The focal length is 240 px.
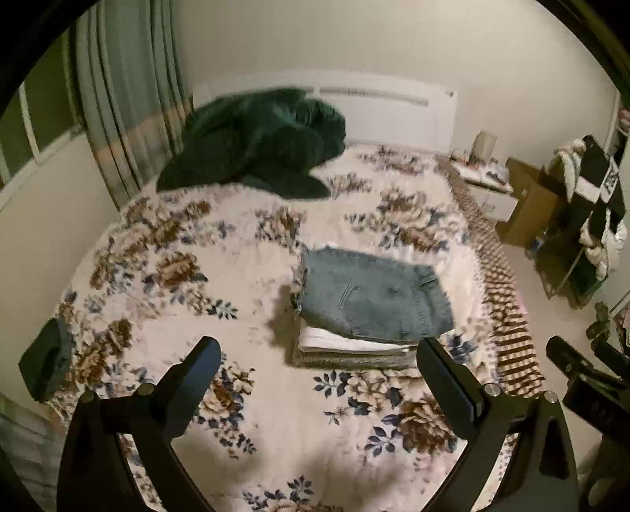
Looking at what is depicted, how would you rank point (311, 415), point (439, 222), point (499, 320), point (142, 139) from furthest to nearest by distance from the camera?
point (142, 139) → point (439, 222) → point (499, 320) → point (311, 415)

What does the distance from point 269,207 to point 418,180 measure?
2.484 feet

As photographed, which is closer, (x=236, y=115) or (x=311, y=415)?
(x=311, y=415)

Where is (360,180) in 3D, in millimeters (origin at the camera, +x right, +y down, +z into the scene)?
(205, -403, 1067)

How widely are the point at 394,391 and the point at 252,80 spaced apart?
73.79 inches

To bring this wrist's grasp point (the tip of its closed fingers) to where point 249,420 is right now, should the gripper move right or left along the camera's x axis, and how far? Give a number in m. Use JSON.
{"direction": "left", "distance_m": 0.145}

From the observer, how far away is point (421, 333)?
431mm

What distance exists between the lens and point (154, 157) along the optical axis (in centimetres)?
128.3

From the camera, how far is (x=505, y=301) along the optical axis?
0.598 meters

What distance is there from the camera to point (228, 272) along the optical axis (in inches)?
27.30

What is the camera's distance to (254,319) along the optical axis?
1.943 feet

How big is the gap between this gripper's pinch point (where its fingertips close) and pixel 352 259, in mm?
414

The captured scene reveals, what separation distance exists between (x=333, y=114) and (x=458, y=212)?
94.2 cm

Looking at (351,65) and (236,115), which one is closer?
(236,115)

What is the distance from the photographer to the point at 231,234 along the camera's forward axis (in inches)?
31.67

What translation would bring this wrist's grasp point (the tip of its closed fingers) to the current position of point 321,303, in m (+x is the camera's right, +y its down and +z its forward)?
(0.009, 0.031, 0.298)

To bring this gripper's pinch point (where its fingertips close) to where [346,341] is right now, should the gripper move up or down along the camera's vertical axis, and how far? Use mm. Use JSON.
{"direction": "down", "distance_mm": 107}

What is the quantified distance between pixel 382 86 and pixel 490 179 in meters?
0.959

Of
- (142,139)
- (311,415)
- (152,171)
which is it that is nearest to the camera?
(311,415)

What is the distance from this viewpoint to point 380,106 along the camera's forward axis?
4.217ft

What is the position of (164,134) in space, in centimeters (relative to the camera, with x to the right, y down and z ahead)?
(-109.7, -95.4, 129.7)

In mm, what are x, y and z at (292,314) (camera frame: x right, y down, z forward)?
(-60, 122, 604)

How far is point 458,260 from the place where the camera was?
28.59 inches

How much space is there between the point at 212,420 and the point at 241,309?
300mm

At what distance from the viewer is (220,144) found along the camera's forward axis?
950 mm

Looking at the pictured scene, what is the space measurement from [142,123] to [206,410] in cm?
166.6
